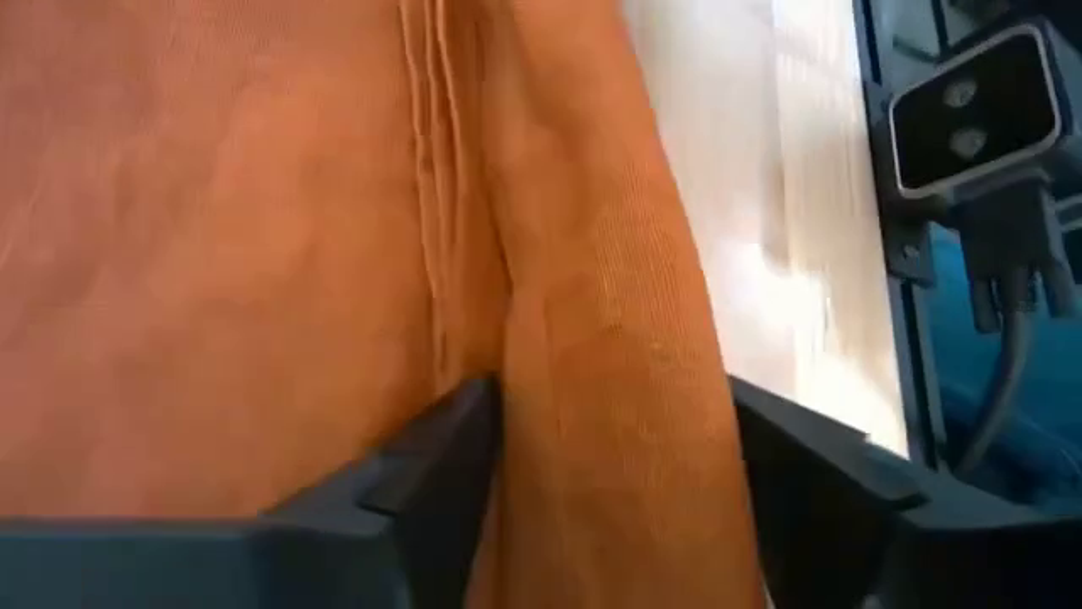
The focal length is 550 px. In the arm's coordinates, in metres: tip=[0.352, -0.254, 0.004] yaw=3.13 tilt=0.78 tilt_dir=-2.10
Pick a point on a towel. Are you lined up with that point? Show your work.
Towel: at (611, 422)
Spot straight below the gripper: (596, 405)
Error right in the picture: about -0.009 m, ignoring height (the point only appears right of the landing spot because of the viewpoint)
Error up in the picture: about -0.005 m
Picture right, in the arm's axes = (cos(yaw), sin(yaw)) = (cos(3.13), sin(3.13)) = (-1.000, 0.012)
Picture up, in the arm's axes = (-sin(yaw), cos(yaw)) = (-0.012, -1.000)
Move = error right * picture right + error up * picture up = -0.009 * (-1.000, 0.012) + (-0.005) * (-0.012, -1.000) = (0.009, 0.005) m
Target = tip + move = (0.352, -0.254) + (0.009, 0.005) = (0.361, -0.249) m
Length of the move = sqrt(0.009^2 + 0.005^2) = 0.010 m
Lined up (within 0.02 m)? 0.010 < 0.02, so yes
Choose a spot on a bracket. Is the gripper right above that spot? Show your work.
Bracket: at (971, 117)
Spot straight below the gripper: (596, 405)
Error right in the picture: about 0.124 m
Error up in the picture: about 0.093 m
Picture right, in the arm's axes = (cos(yaw), sin(yaw)) = (cos(3.13), sin(3.13)) = (-1.000, 0.012)
Picture up, in the arm's axes = (-sin(yaw), cos(yaw)) = (-0.012, -1.000)
Move = error right * picture right + error up * picture up = 0.124 * (-1.000, 0.012) + 0.093 * (-0.012, -1.000) = (-0.125, -0.092) m
Target = tip + move = (0.352, -0.254) + (-0.125, -0.092) = (0.227, -0.346) m
Length of the move = sqrt((-0.125)^2 + (-0.092)^2) = 0.155 m
Lined up (within 0.02 m)? 0.155 >= 0.02, so no
